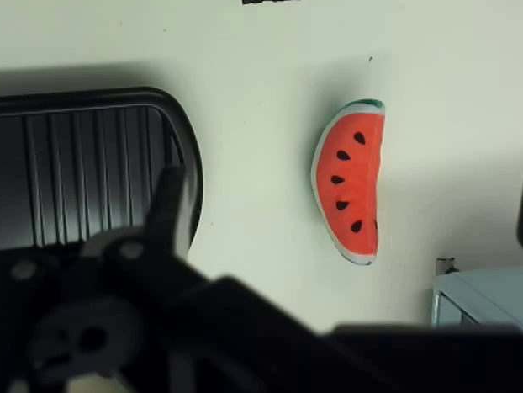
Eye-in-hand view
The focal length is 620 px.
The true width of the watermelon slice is 2.1 inches.
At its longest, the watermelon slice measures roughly 5.0 inches.
